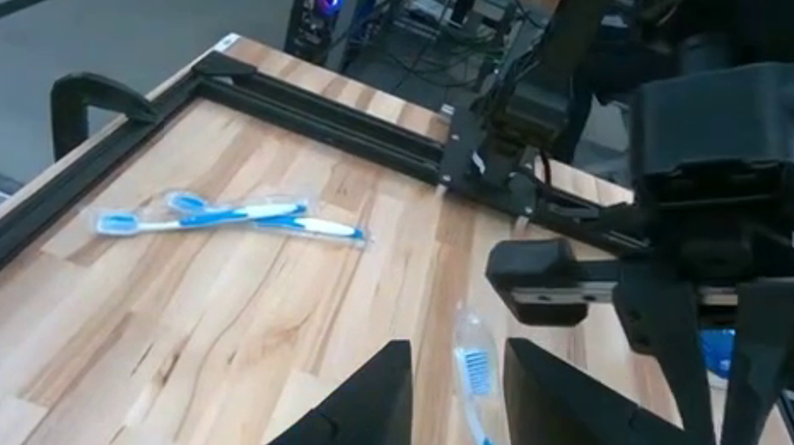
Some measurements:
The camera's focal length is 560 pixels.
the toothbrush at (115, 224) sideways correction ... 10.4 inches to the left.
fingertip plane to the toothbrush at (115, 224) ... 14.0 inches.
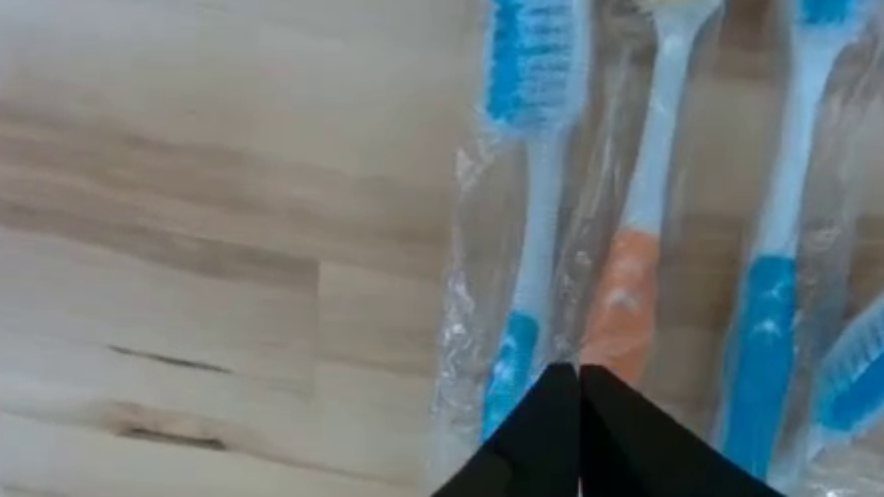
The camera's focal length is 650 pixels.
the toothbrush at (751, 360) sideways correction ... 1.3 inches to the right.
fingertip plane to the toothbrush at (751, 360) ... 0.5 inches.
